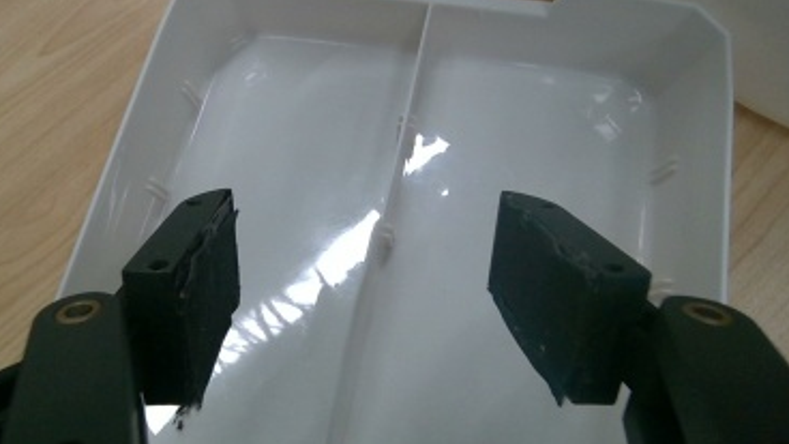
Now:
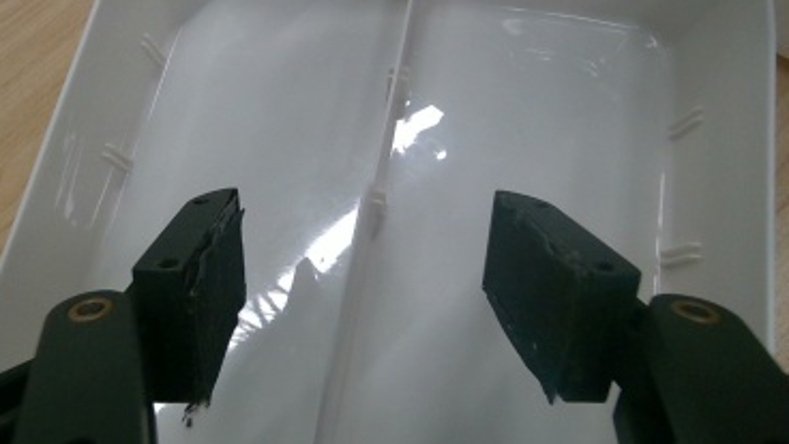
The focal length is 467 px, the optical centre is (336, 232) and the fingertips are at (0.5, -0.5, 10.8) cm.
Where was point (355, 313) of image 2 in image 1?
[363, 326]
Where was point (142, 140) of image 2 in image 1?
[179, 174]
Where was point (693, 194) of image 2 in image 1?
[667, 235]
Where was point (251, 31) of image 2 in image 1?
[278, 77]
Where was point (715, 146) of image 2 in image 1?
[686, 194]
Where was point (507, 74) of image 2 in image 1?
[506, 119]
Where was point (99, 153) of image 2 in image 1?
[144, 185]
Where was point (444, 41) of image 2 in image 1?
[450, 89]
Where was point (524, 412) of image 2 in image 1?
[530, 421]
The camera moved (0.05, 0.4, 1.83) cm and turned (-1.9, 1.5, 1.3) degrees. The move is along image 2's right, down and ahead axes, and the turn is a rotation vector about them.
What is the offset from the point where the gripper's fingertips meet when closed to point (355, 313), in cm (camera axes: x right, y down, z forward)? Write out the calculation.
In image 1: (363, 326)
Lens distortion: small
With the camera's turn undone = (363, 326) rotated by (1.9, -1.5, -1.3) degrees = (353, 309)
Shift in y = 309 - 313 = -4 px, too small to triangulate
Depth ≈ 13.6 cm
Right of the camera = (x - centre x) · depth / focal length = (355 - 336) · 13.6 / 467 = 0.6 cm
Down from the camera = (y - centre y) · depth / focal length = (313 - 232) · 13.6 / 467 = 2.4 cm
Offset = (right, down, depth) - fingertips = (0.6, 2.4, 13.6) - (0.5, -0.5, 10.8) = (0.1, 2.9, 2.8) cm
Would the fingertips close on that exact spot? no
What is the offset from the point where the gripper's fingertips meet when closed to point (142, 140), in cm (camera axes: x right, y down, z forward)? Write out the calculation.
In image 1: (179, 174)
Lens distortion: small
With the camera's turn undone = (179, 174) rotated by (1.9, -1.5, -1.3) degrees = (163, 161)
Shift in x = 163 - 142 = 21 px
Pixels from centre = 163 - 336 = -173 px
Depth = (focal length · move right - pixels from centre · move ahead) / shift = (467 · 0.05 - (-173) · 1.83) / 21 = (23.35 - (-316.59)) / 21 = 339.94 / 21 = 16.2 cm
Right of the camera = (x - centre x) · depth / focal length = (142 - 336) · 16.2 / 467 = -6.7 cm
Down from the camera = (y - centre y) · depth / focal length = (140 - 232) · 16.2 / 467 = -3.2 cm
Offset = (right, down, depth) - fingertips = (-6.7, -3.2, 16.2) - (0.5, -0.5, 10.8) = (-7.2, -2.7, 5.4) cm
Would the fingertips close on that exact spot? no
